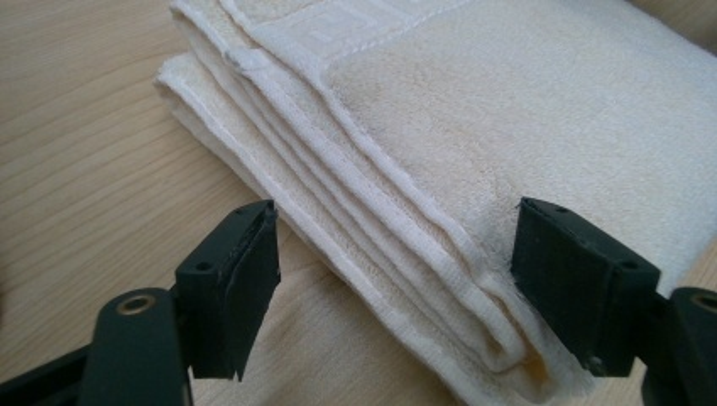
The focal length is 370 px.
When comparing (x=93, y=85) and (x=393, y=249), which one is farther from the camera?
(x=93, y=85)

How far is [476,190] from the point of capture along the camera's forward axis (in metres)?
0.10

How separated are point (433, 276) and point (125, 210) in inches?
4.70

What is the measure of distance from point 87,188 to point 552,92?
17.7cm

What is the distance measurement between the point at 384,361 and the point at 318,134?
0.08 metres

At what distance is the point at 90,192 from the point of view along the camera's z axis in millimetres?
141

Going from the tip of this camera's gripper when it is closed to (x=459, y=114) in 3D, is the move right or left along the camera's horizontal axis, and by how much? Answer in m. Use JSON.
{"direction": "right", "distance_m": 0.024}

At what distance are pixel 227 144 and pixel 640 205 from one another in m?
0.13

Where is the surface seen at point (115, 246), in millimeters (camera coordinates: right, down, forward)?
(-87, 16, 132)

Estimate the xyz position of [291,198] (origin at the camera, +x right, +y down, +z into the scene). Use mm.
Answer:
(-21, -1, 119)

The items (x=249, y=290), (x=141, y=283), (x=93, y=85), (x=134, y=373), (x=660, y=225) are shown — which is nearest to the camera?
(x=134, y=373)

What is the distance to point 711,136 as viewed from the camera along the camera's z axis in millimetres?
126

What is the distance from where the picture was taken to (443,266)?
0.09 metres

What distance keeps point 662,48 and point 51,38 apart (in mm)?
287

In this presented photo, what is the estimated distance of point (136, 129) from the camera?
6.22 inches

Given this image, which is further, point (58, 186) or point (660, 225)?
point (58, 186)

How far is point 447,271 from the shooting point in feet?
0.28

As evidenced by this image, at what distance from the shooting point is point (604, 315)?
0.219 ft

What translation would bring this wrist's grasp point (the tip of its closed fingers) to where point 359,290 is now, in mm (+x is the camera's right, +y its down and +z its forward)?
(-10, 20, -2)

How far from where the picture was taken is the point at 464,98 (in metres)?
0.13

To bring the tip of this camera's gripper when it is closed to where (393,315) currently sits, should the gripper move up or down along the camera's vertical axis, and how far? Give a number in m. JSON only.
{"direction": "down", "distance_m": 0.026}

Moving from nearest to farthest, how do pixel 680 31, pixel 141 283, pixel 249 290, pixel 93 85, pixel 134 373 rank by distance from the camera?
pixel 134 373 < pixel 249 290 < pixel 141 283 < pixel 93 85 < pixel 680 31

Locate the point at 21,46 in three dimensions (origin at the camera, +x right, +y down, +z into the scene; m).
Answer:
(-0.163, -0.076, 0.177)

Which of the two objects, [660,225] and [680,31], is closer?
[660,225]

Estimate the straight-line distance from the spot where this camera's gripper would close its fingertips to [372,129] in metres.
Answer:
0.03

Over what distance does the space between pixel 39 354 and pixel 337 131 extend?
116mm

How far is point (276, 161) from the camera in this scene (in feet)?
0.41
